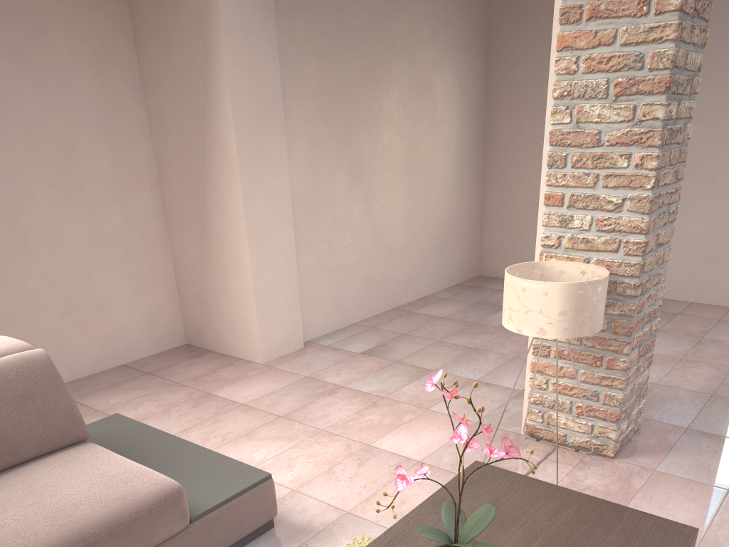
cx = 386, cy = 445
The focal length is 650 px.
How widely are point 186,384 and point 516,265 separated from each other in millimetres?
2127

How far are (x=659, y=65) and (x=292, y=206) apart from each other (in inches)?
95.1

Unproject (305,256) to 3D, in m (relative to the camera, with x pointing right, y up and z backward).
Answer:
(-0.53, 1.25, -4.26)

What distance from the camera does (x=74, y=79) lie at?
349 centimetres

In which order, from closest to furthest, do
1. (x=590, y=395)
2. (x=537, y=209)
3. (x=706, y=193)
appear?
1. (x=590, y=395)
2. (x=706, y=193)
3. (x=537, y=209)

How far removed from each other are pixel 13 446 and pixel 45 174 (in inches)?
84.3

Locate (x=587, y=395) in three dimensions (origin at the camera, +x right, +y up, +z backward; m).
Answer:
(0.88, 0.22, -2.81)

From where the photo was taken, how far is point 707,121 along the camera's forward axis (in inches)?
182

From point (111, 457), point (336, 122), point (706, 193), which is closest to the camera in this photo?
point (111, 457)

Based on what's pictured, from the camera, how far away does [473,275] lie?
6085 millimetres

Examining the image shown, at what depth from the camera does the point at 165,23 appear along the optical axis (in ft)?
11.5

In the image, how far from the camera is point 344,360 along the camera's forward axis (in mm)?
4115

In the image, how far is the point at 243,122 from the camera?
3.52 meters

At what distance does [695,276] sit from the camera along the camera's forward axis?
16.6 ft

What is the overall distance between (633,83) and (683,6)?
0.25 meters

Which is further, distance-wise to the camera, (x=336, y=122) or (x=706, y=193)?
(x=706, y=193)

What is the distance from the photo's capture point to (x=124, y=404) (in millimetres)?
3560

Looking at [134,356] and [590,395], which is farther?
[134,356]

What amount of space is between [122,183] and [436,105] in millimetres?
2498

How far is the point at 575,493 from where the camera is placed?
6.38 ft

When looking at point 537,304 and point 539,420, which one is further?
point 539,420

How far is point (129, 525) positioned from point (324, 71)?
3.32 meters

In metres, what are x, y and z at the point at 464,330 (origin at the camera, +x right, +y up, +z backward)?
(0.56, 0.83, -4.62)
